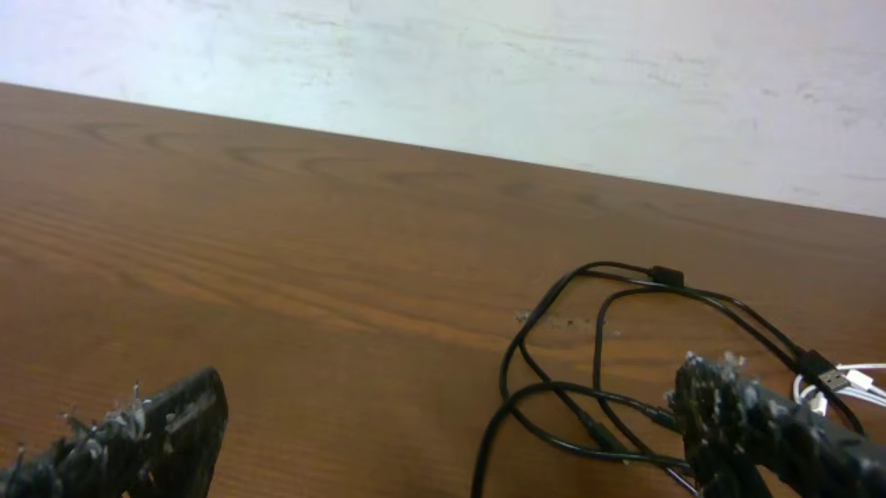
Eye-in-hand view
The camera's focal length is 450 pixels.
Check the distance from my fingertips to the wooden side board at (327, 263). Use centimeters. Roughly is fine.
~30 cm

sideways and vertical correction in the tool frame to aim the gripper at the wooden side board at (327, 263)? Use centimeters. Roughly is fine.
left: 9 cm, down: 10 cm

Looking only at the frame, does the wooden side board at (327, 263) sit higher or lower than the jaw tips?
higher

